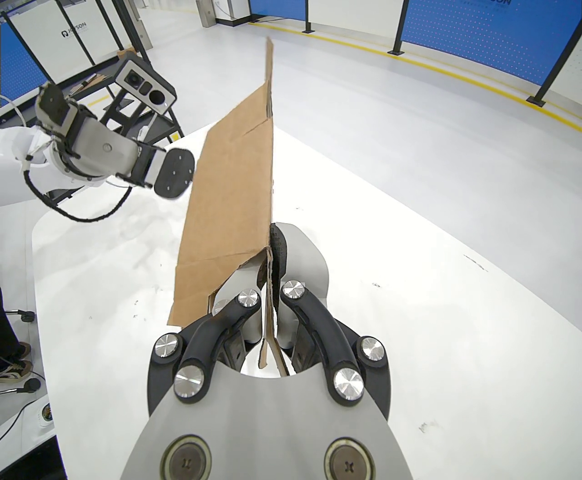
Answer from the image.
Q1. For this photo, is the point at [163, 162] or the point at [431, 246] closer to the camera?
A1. The point at [163, 162]

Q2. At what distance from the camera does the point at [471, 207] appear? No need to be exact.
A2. 104 cm

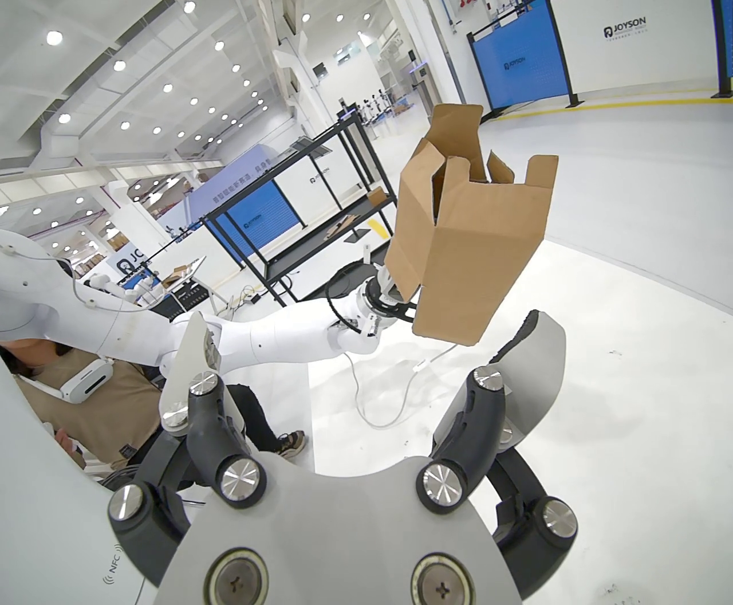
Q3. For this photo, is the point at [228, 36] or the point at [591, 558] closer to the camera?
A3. The point at [591, 558]

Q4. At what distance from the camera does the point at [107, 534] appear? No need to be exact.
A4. 27 cm

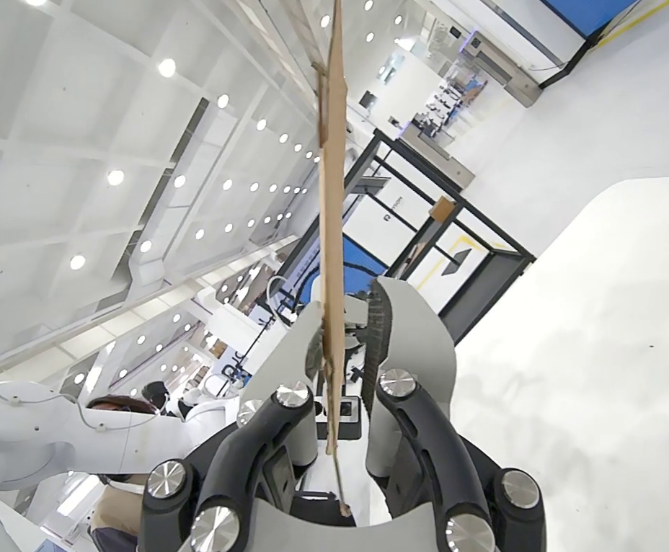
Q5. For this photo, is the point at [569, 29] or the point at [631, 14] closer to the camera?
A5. The point at [631, 14]

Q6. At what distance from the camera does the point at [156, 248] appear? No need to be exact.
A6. 490 cm

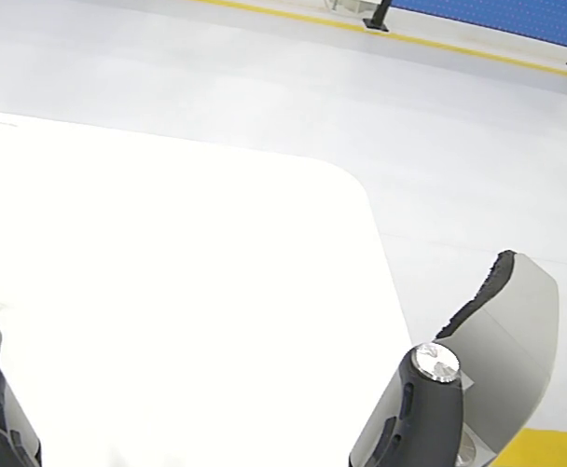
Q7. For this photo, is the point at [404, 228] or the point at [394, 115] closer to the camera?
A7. The point at [404, 228]

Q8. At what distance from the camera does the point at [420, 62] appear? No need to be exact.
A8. 248 cm

